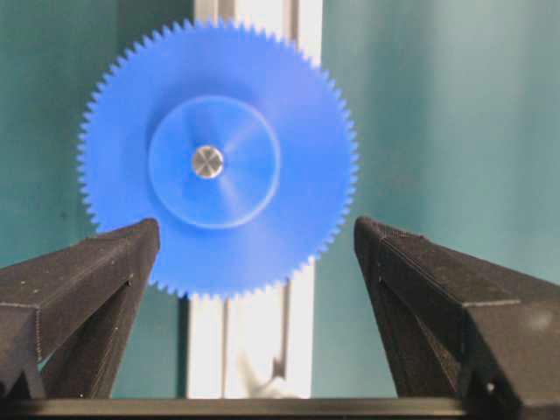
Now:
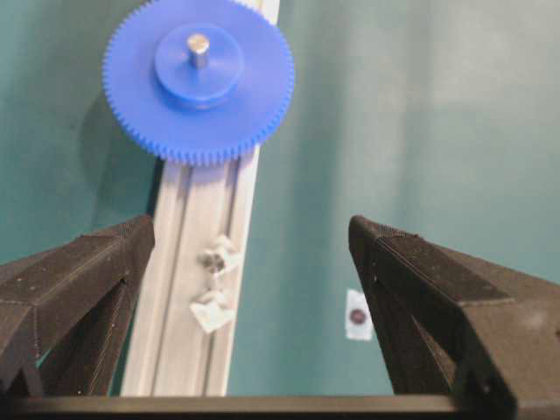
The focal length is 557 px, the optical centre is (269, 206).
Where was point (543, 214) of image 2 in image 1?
out of view
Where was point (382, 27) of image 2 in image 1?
out of view
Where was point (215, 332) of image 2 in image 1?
out of view
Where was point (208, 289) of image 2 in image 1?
out of view
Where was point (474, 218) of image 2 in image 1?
out of view
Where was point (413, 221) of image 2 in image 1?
hidden
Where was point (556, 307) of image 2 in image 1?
on the gripper
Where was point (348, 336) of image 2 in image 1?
out of view
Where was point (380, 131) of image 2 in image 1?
[479, 165]
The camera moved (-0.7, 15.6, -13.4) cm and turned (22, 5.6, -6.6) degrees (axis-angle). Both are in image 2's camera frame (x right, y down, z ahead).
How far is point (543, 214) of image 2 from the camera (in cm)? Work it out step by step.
In image 1: out of view, so can't triangulate
Estimated depth ~ 40.4 cm
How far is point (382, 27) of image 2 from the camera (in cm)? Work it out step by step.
In image 1: out of view, so can't triangulate
Estimated depth ~ 44.8 cm
